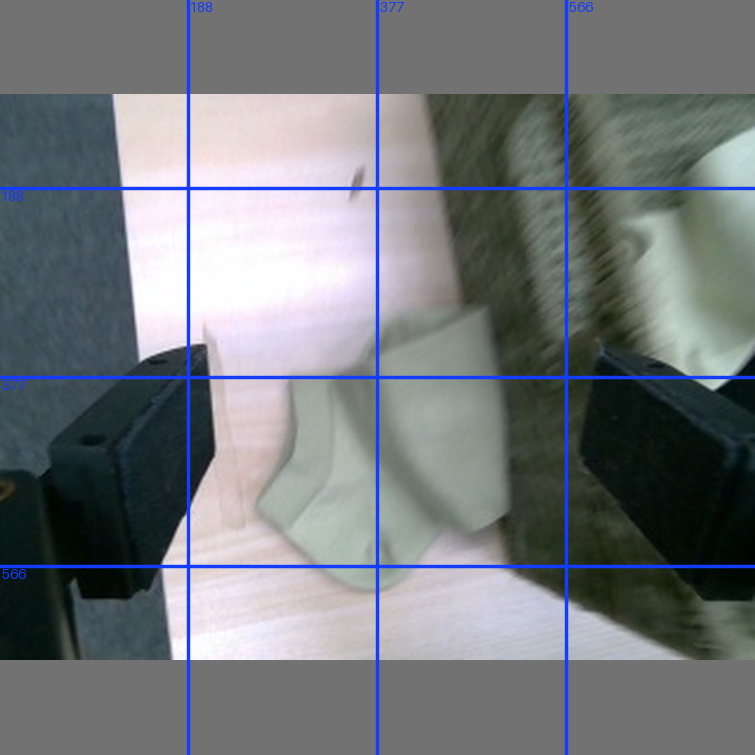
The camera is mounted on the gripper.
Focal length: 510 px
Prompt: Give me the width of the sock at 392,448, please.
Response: About 4.5 inches

